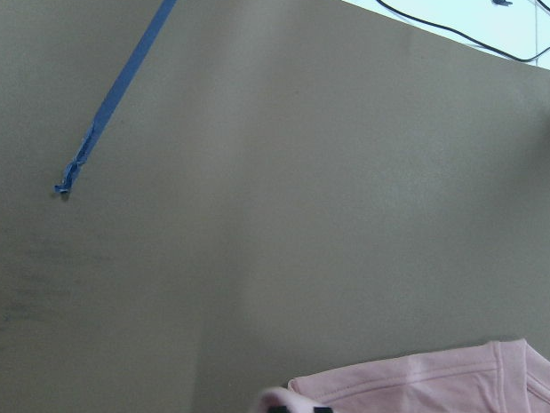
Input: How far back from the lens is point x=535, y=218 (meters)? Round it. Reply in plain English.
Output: From the lens, point x=535, y=218 is about 0.31 m away.
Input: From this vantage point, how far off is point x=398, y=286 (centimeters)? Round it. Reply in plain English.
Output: Relative to the camera, point x=398, y=286 sits at a depth of 27 cm.
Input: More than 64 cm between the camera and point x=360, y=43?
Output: no
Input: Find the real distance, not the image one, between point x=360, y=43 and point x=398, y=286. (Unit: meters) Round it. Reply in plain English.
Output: distance from point x=360, y=43 to point x=398, y=286 is roughly 0.21 m
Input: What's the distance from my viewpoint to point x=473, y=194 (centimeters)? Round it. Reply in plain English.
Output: Along the camera's viewing axis, point x=473, y=194 is 31 cm out.
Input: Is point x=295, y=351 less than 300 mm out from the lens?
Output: yes
